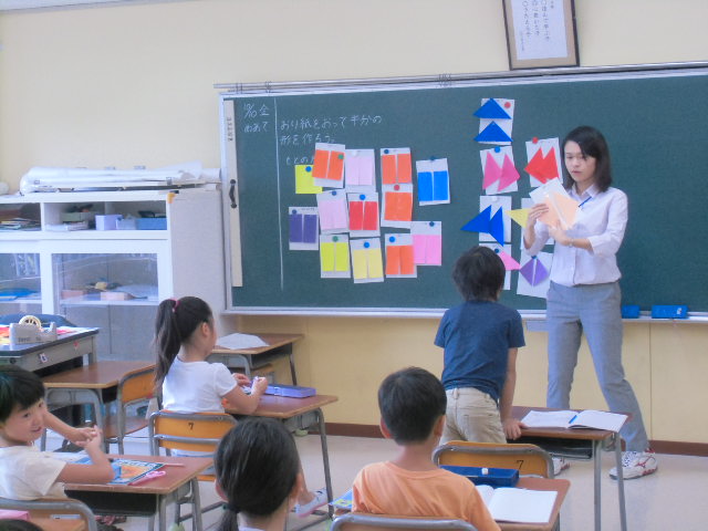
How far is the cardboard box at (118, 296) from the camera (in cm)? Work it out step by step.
Edges: (100, 296), (132, 296)
Actual span ≈ 18.7 cm
Span in the image = 132 − 100 = 32 px
Focal length ≈ 960 px
Distance = focal length × actual span ÷ span in the image = 960 × 18.7 ÷ 32 = 561.0 cm
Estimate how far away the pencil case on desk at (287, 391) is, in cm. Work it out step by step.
Edges: (266, 389), (316, 393)
Actual span ≈ 21.1 cm
Span in the image = √((316 − 266)² + (393 − 389)²) = 50 px
Distance = focal length × actual span ÷ span in the image = 960 × 21.1 ÷ 50 = 405.1 cm
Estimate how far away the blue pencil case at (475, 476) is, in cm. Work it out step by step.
Edges: (441, 467), (518, 471)
Actual span ≈ 21.0 cm
Span in the image = √((518 − 441)² + (471 − 467)²) = 77 px
Distance = focal length × actual span ÷ span in the image = 960 × 21.0 ÷ 77 = 261.8 cm
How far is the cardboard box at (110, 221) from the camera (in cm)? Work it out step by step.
Edges: (94, 219), (122, 218)
Actual span ≈ 15.7 cm
Span in the image = √((122 − 94)² + (219 − 218)²) = 28 px
Distance = focal length × actual span ÷ span in the image = 960 × 15.7 ÷ 28 = 538.3 cm
